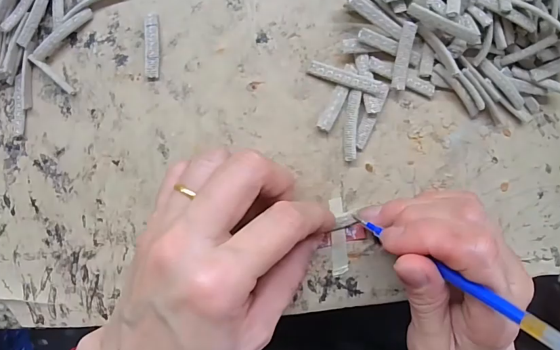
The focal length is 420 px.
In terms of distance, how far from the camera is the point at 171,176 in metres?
0.175

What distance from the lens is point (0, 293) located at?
7.76 inches

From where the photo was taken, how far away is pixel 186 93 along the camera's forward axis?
0.194 metres

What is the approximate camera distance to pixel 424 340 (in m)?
0.165

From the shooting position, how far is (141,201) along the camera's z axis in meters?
0.199

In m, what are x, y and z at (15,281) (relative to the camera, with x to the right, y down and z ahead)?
(-0.152, 0.055, 0.198)

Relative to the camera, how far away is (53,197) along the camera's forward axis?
0.195 metres

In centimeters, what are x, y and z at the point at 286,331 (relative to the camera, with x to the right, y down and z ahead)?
(0.5, 11.6, 29.7)

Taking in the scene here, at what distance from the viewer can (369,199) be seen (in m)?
0.206

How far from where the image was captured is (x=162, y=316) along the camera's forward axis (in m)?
0.144

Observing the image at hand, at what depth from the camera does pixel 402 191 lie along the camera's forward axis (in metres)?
0.207

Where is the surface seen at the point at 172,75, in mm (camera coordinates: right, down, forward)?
(-51, -49, 193)
